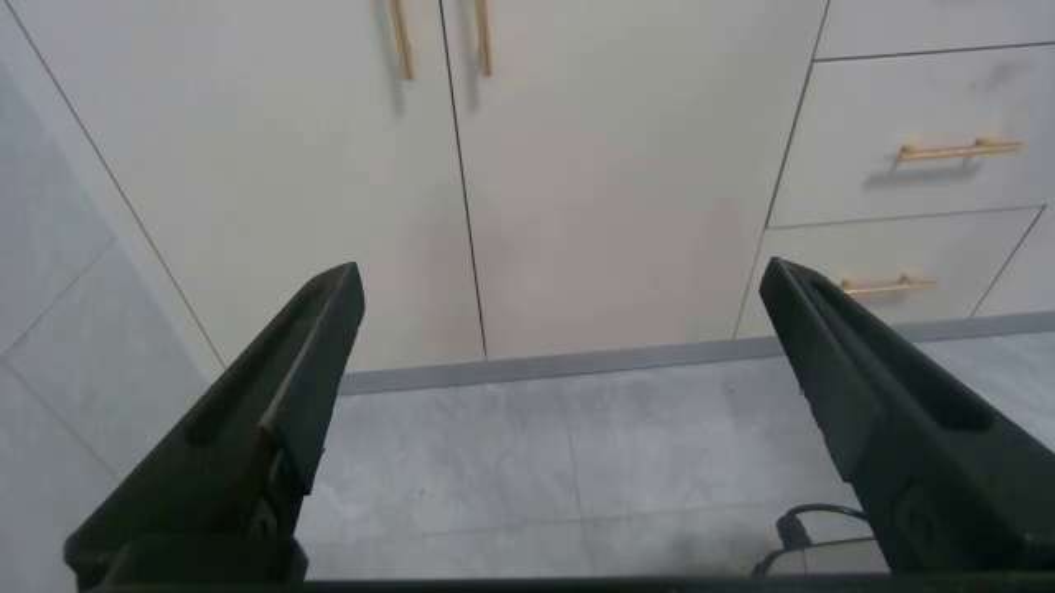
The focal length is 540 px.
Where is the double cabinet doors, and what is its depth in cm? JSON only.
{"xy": [628, 149], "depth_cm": 65.6}
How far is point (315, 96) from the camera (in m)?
0.58
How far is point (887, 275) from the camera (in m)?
0.84
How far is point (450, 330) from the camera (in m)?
0.83
